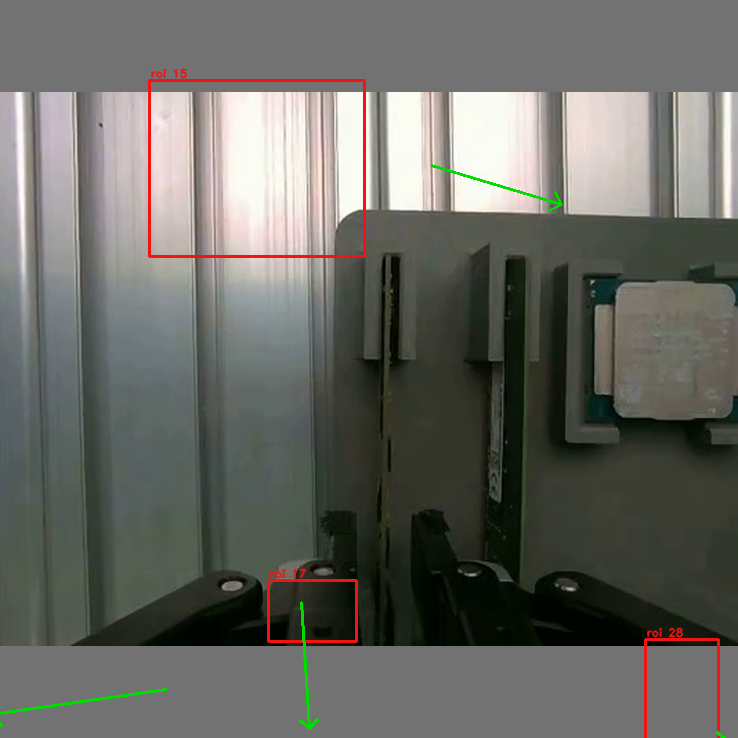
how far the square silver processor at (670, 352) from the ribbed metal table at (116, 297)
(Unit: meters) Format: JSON {"answer_m": 0.182}
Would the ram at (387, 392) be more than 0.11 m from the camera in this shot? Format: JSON {"answer": true}
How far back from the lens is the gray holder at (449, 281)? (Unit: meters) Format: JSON {"answer_m": 0.181}
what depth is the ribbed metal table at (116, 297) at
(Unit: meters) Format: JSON {"answer_m": 0.183}
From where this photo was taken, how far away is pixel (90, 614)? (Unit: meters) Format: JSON {"answer_m": 0.185}
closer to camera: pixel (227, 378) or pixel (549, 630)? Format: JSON {"answer": "pixel (549, 630)"}
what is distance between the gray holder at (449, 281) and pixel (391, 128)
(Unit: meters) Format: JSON {"answer_m": 0.058}
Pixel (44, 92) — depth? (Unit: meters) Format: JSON {"answer_m": 0.179}
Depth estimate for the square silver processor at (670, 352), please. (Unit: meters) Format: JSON {"answer_m": 0.171}
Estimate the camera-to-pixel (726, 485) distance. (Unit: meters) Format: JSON {"answer_m": 0.187}
